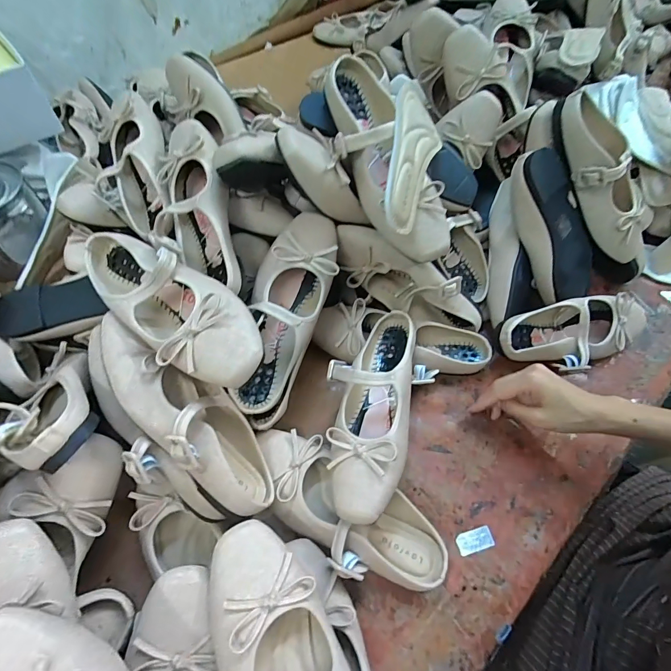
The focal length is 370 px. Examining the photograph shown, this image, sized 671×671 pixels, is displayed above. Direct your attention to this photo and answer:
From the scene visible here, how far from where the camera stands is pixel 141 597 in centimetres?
37.9

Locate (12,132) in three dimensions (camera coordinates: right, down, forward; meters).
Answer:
(-0.522, -0.327, 0.609)

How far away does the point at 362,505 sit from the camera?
0.34 m

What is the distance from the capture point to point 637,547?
0.44 meters

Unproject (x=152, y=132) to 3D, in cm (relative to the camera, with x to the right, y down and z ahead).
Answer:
(-23.8, -26.3, 48.6)

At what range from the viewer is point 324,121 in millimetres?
441

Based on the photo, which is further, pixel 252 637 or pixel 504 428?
pixel 504 428

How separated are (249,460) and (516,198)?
46.5 centimetres

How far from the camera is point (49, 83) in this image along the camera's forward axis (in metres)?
0.79

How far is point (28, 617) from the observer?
23.8 centimetres

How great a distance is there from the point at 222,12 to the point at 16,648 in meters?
1.22

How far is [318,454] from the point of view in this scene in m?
0.41

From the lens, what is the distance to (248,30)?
38.74 inches

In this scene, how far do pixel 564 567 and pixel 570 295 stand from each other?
0.35 metres

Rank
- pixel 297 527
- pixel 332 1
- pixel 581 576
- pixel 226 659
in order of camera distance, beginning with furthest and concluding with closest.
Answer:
pixel 332 1, pixel 581 576, pixel 297 527, pixel 226 659

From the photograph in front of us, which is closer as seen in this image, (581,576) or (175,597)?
(175,597)

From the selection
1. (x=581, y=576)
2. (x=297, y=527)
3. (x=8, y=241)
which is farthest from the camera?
(x=8, y=241)

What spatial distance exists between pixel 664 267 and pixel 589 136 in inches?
11.71

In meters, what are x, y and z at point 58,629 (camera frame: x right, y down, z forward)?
(-0.181, 0.192, 0.242)

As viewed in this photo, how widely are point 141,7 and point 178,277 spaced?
2.722 feet

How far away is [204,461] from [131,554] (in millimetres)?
162

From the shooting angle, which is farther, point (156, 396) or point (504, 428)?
point (504, 428)

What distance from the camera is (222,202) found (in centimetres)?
41.4
